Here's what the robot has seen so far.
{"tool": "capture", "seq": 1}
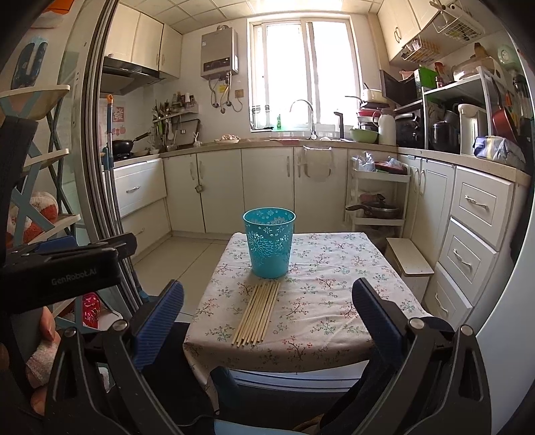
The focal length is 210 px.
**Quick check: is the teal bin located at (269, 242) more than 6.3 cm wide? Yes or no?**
Yes.

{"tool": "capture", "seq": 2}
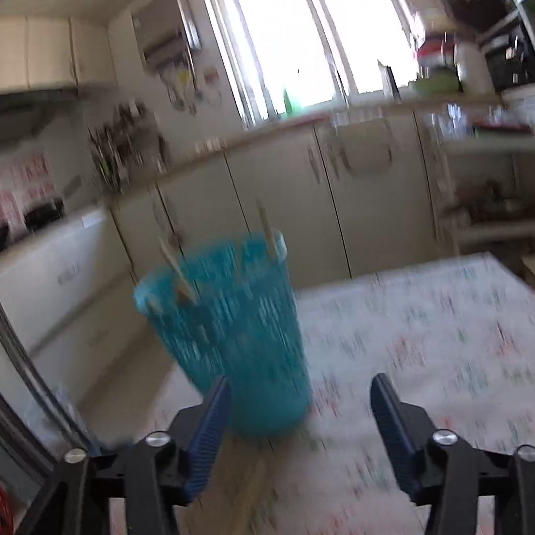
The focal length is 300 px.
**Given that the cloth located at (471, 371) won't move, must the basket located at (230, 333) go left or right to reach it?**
Right.

